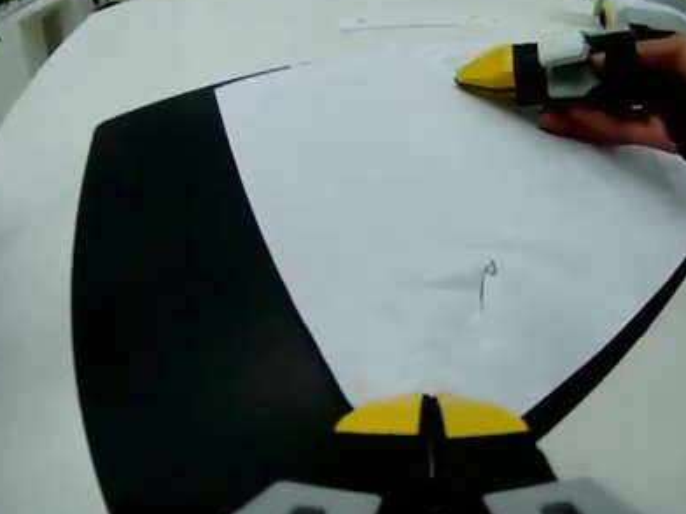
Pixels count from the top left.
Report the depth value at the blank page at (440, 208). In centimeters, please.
18.0 cm.

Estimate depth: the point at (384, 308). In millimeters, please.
148 mm.

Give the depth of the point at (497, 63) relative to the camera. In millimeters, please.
204 mm.

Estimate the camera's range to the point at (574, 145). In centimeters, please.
21.3 cm.

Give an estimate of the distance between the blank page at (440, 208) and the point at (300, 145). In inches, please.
3.7 in.

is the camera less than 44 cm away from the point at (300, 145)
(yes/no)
Yes.

